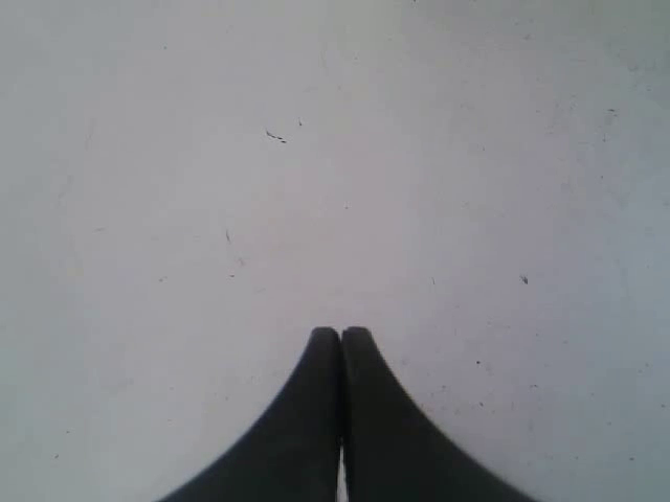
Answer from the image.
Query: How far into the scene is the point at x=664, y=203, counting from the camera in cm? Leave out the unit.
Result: 25.9
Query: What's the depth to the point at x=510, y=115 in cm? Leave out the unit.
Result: 29.8
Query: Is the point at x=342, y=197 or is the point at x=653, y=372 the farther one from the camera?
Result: point at x=342, y=197
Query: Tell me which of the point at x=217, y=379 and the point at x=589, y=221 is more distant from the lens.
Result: point at x=589, y=221
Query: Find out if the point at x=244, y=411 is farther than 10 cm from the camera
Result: yes
